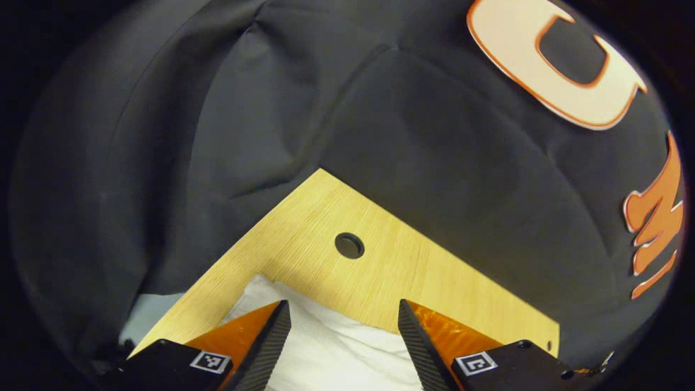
Question: What's the distance to the spot at (458, 365) from the camera position? Give it in mm. Digits only.
Answer: 55

Question: When you look at this picture and think about how far things are from the camera, which would you say is nearer, the spot at (264, 244) or the spot at (284, 287)?
Answer: spot at (284, 287)

Question: Distance of the spot at (338, 271) from camera < 800 millimetres? (yes/no)
Answer: Yes.

Question: What's the distance to the spot at (225, 341) from the camera position? Give it in mm. Digits only.
Answer: 74

Question: When you look at this picture and think about how far things are from the camera, which would you say is nearer, the spot at (170, 258) or the spot at (319, 105)?
Answer: spot at (319, 105)

